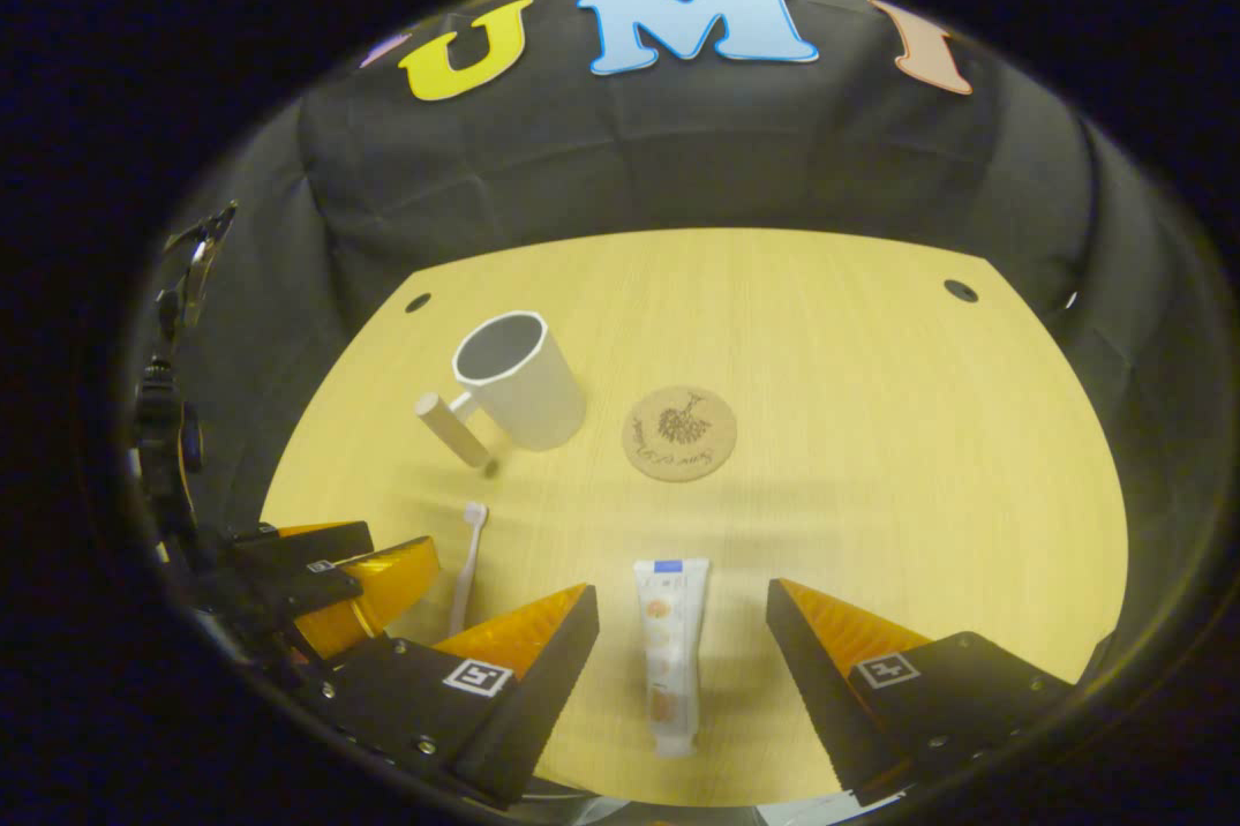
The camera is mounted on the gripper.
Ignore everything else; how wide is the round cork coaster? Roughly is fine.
The breadth of the round cork coaster is about 4 inches.

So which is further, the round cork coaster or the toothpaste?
Checking the round cork coaster against the toothpaste, the farther from the camera turns out to be the round cork coaster.

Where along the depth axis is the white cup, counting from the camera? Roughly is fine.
The camera is separated from the white cup by 9 inches.

